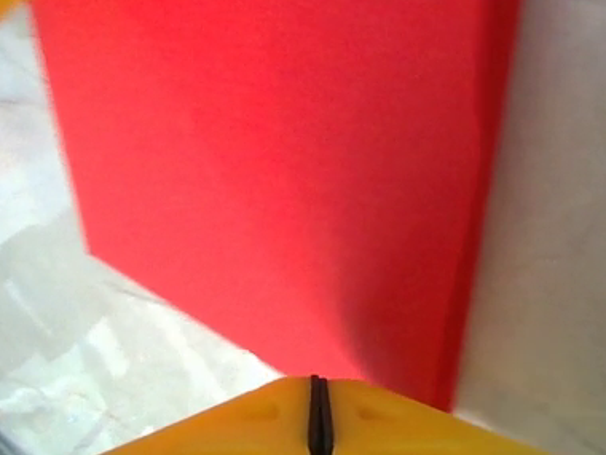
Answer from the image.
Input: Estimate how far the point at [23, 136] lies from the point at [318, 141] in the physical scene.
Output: 9 cm
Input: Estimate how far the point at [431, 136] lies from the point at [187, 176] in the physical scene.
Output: 5 cm
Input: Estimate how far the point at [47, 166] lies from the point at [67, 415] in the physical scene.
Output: 13 cm
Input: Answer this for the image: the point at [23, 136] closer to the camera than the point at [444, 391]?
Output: No
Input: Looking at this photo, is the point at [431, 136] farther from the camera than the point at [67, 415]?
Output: No
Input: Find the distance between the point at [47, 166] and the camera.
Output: 14 cm
